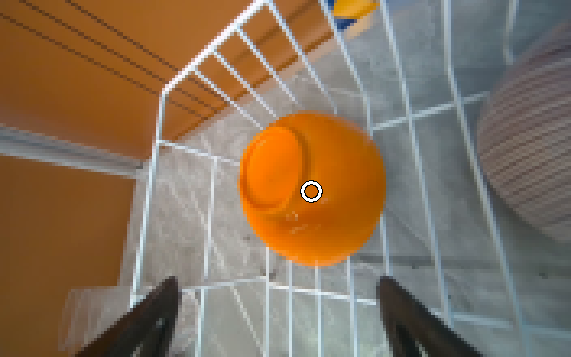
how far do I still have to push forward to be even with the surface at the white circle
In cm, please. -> 3.6 cm
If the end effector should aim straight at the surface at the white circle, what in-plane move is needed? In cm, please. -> 2.0 cm to the right, 2.7 cm up
